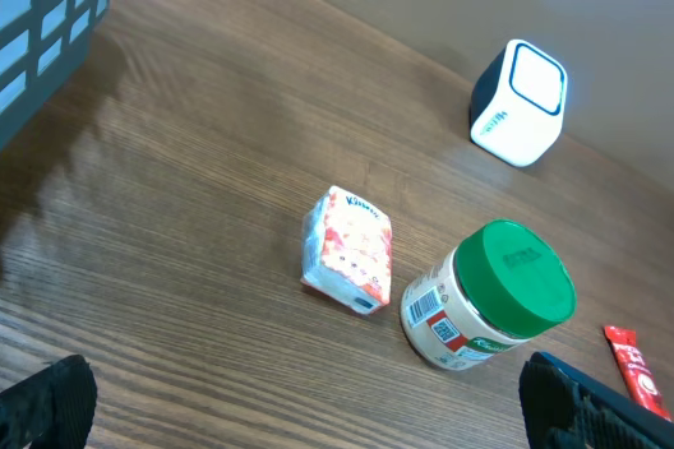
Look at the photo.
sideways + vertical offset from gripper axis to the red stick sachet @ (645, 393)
27.0 cm to the right / 19.1 cm down
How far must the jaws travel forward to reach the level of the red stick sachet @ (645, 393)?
~16.8 cm
